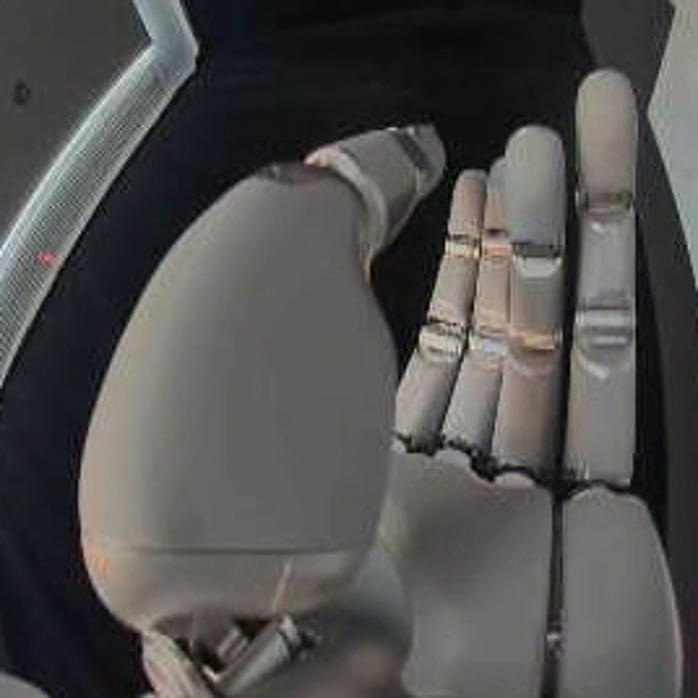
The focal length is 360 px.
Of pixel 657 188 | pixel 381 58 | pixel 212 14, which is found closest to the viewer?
pixel 657 188

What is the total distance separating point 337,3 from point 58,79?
1.046 m

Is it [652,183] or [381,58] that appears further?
[381,58]

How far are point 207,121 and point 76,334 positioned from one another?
0.694 meters

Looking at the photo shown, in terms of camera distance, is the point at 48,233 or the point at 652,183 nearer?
the point at 652,183

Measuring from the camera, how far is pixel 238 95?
3.254 feet

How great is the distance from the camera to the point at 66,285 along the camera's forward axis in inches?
39.84

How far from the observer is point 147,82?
1.105 meters

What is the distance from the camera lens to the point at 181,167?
0.967 m

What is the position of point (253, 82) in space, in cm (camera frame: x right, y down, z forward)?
(-32.6, -68.9, 98.6)

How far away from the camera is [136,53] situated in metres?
1.049

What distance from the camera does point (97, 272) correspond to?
0.961 meters

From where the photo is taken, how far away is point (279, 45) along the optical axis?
1.015 meters

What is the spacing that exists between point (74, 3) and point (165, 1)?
1.332 ft

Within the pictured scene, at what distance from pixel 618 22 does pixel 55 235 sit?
5.250 feet

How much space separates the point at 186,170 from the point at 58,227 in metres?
0.555

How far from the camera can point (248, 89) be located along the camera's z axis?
3.211 feet

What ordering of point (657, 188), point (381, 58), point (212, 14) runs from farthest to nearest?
1. point (212, 14)
2. point (381, 58)
3. point (657, 188)

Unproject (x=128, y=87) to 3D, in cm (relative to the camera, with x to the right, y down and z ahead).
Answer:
(-89.0, -76.8, 105.5)

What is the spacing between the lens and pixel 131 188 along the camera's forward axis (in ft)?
3.455

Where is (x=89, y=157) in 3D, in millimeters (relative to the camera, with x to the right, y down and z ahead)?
(-978, -508, 1014)

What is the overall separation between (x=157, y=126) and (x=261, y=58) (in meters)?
0.497

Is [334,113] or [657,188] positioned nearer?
[657,188]
